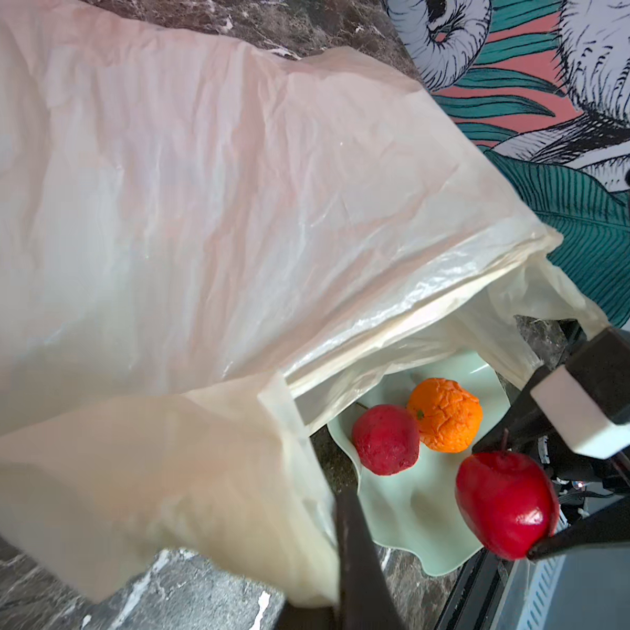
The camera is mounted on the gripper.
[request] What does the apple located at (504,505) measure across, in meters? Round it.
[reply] 0.05m
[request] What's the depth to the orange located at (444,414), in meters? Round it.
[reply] 0.33m
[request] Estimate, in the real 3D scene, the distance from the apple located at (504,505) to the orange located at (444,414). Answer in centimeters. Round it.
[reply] 14cm
